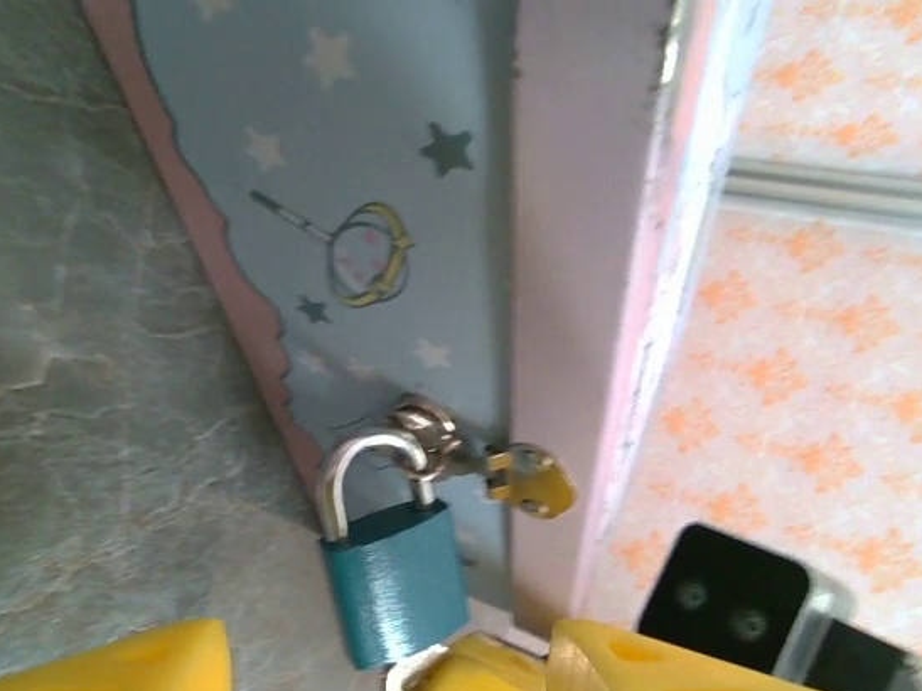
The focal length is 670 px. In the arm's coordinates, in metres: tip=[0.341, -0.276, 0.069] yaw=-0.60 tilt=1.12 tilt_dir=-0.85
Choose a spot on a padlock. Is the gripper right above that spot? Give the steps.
Padlock: at (391, 582)
Going straight down, the gripper lands at: (99, 520)
Error right in the image ≈ 0.017 m
Error up in the image ≈ -0.011 m
Image right, in the arm's axes = (cos(yaw), sin(yaw)) = (cos(-0.60), sin(-0.60)) = (0.825, -0.565)
Image up, in the arm's axes = (-sin(yaw), cos(yaw)) = (0.565, 0.825)
Move = error right × image right + error up × image up = 0.017 × (0.825, -0.565) + (-0.011) × (0.565, 0.825) = (0.008, -0.019) m
Goal = tip + move = (0.341, -0.276) + (0.008, -0.019) = (0.349, -0.295) m
Distance to move = √(0.008² + (-0.019)²) = 0.021 m
Lined up (within 0.02 m)? 0.021 ≥ 0.02, so no
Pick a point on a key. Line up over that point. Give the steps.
Key: at (413, 678)
Going straight down, the gripper lands at: (99, 520)
Error right in the image ≈ 0.017 m
Error up in the image ≈ -0.038 m
Image right, in the arm's axes = (cos(yaw), sin(yaw)) = (cos(-0.60), sin(-0.60)) = (0.825, -0.565)
Image up, in the arm's axes = (-sin(yaw), cos(yaw)) = (0.565, 0.825)
Move = error right × image right + error up × image up = 0.017 × (0.825, -0.565) + (-0.038) × (0.565, 0.825) = (-0.007, -0.041) m
Goal = tip + move = (0.341, -0.276) + (-0.007, -0.041) = (0.334, -0.317) m
Distance to move = √((-0.007)² + (-0.041)²) = 0.042 m
Lined up before moving (within 0.02 m)? 0.042 ≥ 0.02, so no
